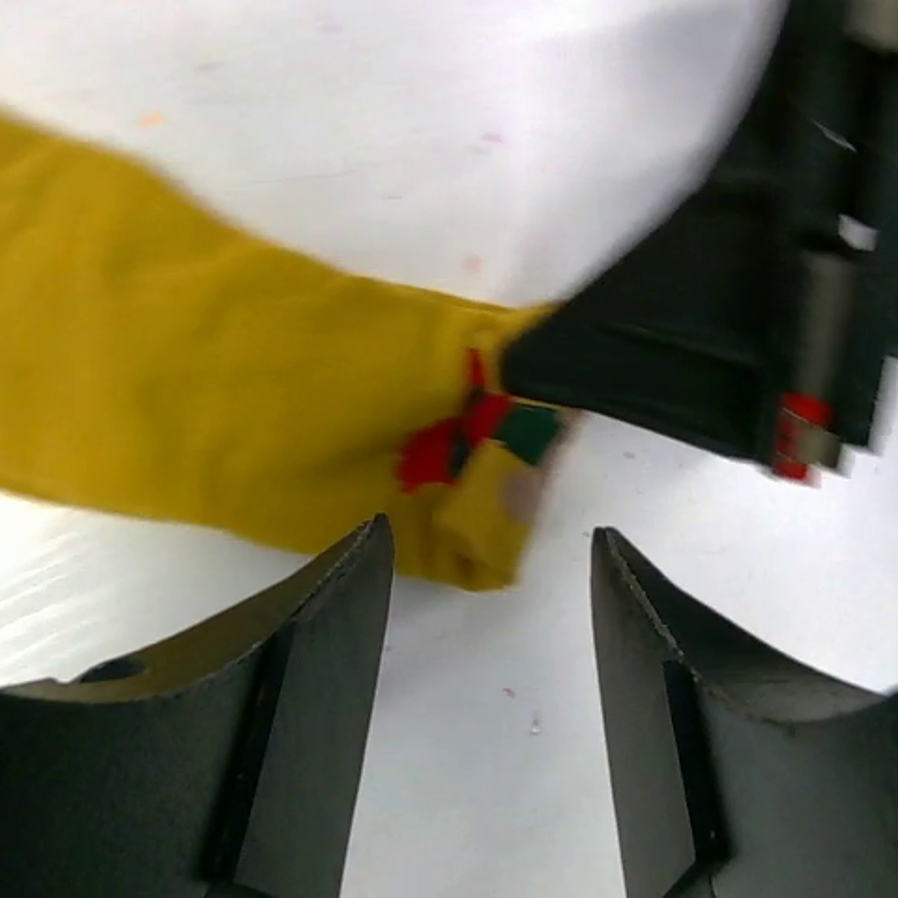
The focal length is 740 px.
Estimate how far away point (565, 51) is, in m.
0.242
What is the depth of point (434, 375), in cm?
20.8
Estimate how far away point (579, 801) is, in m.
0.240
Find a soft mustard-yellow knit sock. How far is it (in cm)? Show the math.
Location: (133, 356)
Opposite edges: (162, 518), (247, 233)
Apparent size = √((247 − 162)² + (518 − 233)²) = 297 px
Physical size ≈ 7.6 cm
Distance = focal length × physical size / apparent size = 740 × 7.6 / 297 = 18.9 cm
